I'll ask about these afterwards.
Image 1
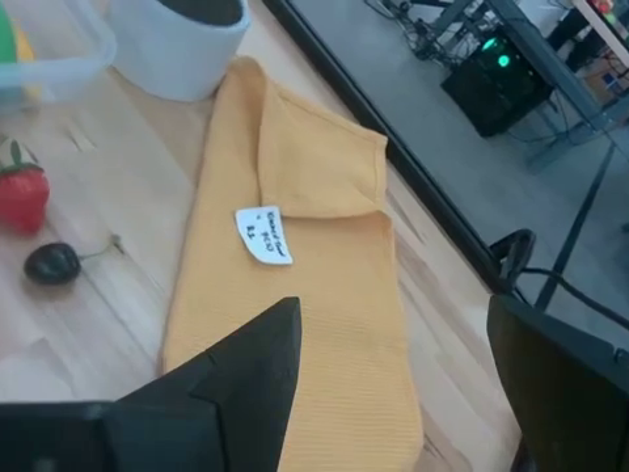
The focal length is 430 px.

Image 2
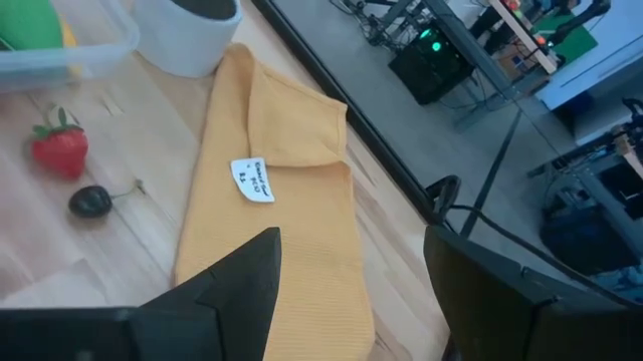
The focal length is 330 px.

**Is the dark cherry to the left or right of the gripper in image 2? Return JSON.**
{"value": "left"}

